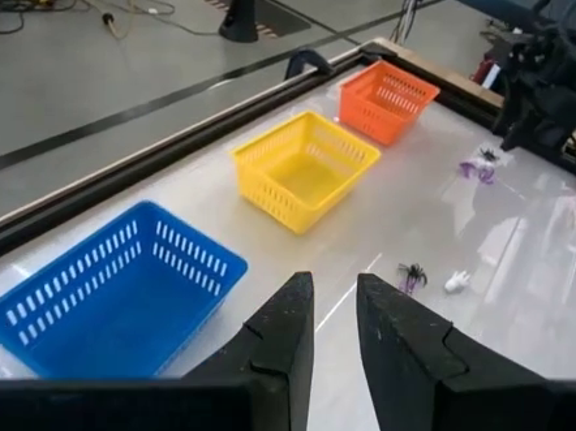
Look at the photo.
horizontal and vertical TCP correction for the blue basket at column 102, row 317	left: 17.0 cm, down: 13.7 cm
end effector lateral offset to the black spider at column 415, row 272	right: 11.4 cm
lens-to-black spider at column 415, row 272 distance	45.4 cm
the blue basket forward distance from tips along the gripper's axis	19.6 cm
